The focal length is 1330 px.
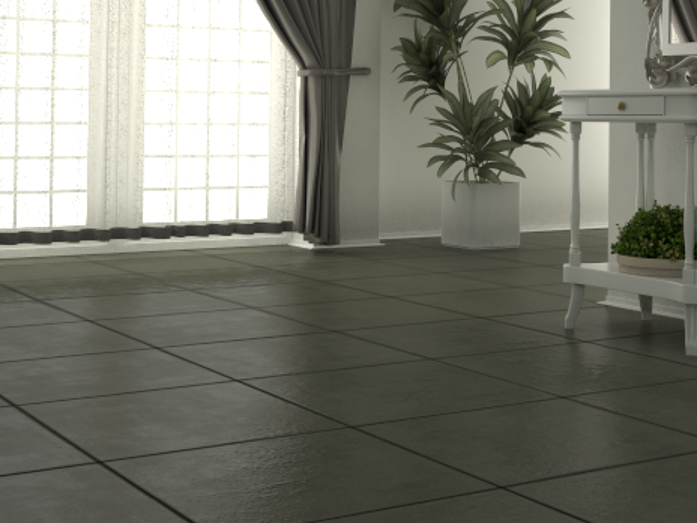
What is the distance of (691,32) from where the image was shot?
14.8ft

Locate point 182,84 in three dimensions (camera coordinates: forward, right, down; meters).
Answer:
(6.67, -0.83, -0.88)

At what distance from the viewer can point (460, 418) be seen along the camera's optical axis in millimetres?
3185

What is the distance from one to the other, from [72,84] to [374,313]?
2.31 m

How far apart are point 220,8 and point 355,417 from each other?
3.95 meters

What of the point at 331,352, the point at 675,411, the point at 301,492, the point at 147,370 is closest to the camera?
the point at 301,492

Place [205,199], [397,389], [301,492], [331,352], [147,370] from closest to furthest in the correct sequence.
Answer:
[301,492] → [397,389] → [147,370] → [331,352] → [205,199]

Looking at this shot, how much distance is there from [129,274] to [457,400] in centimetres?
292

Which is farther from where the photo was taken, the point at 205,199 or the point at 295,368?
the point at 205,199

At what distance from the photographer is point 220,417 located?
3.22 metres

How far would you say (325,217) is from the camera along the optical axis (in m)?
6.77

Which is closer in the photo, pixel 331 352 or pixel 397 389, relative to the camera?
pixel 397 389

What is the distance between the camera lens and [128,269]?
618cm

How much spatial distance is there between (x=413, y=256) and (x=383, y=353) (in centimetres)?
278

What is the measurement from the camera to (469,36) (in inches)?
310

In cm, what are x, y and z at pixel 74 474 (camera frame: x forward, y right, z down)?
(273, -53, 41)

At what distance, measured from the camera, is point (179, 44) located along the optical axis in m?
6.66

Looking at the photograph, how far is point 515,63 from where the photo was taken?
7.34 meters

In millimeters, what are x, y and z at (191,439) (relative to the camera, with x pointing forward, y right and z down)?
(3006, -338, 381)

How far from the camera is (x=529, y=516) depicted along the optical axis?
242 cm

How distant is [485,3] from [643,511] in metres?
5.84

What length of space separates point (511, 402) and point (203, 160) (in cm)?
363

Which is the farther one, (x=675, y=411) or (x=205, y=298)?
(x=205, y=298)
